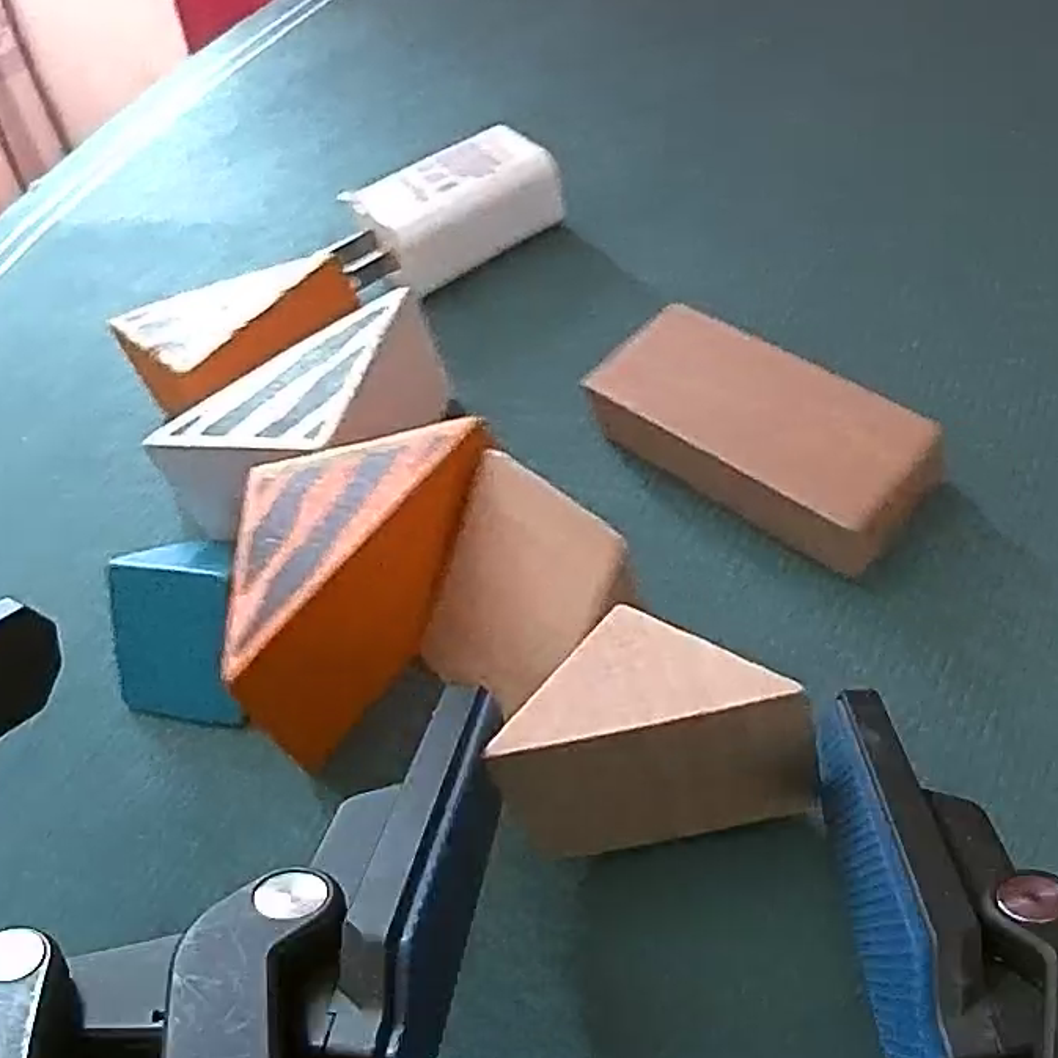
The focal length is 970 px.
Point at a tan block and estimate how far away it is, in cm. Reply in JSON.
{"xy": [805, 453], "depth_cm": 15.5}
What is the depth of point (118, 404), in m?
0.215
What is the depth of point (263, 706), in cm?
12.9
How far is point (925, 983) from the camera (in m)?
0.068
